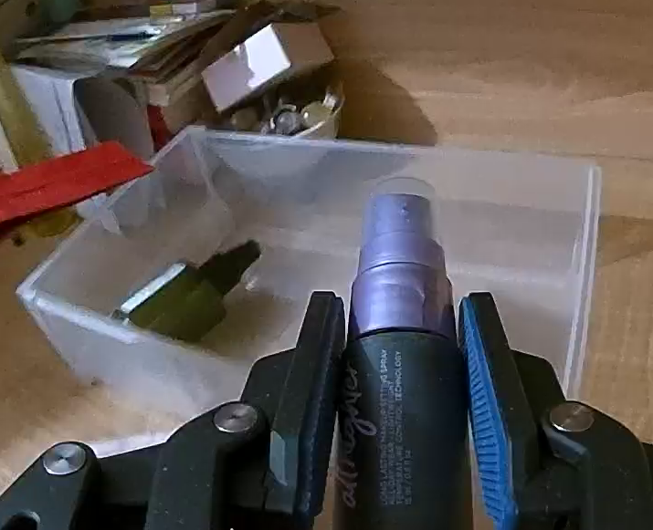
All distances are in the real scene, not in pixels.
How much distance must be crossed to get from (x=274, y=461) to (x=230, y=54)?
1.142 ft

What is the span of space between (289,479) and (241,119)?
0.34 meters

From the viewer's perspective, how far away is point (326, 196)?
34.3cm

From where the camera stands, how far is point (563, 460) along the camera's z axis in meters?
0.07

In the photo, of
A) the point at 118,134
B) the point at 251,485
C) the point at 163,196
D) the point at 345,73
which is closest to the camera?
the point at 251,485

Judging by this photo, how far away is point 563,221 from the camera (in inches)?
11.11

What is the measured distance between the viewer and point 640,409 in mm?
231

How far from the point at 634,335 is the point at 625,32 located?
0.20 m

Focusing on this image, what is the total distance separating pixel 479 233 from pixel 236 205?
168 millimetres

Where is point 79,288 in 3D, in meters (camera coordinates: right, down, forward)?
(-0.135, 0.017, 0.289)

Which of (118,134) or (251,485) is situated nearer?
(251,485)

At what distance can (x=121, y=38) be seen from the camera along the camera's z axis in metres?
0.36

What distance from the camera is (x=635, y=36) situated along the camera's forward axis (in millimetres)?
309

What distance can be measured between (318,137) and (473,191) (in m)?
0.13

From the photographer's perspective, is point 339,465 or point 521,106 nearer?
point 339,465

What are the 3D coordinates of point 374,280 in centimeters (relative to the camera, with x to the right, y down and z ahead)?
(1.0, 0.3, 11.5)

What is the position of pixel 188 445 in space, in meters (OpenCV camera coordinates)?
(-0.020, 0.026, 0.076)

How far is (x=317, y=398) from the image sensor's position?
87 millimetres

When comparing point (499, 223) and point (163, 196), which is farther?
point (163, 196)

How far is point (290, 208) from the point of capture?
14.36 inches

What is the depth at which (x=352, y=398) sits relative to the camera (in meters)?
0.10

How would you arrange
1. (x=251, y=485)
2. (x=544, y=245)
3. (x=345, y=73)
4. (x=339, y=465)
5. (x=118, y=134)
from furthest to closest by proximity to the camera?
(x=345, y=73) → (x=118, y=134) → (x=544, y=245) → (x=339, y=465) → (x=251, y=485)

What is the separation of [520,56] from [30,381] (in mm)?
394
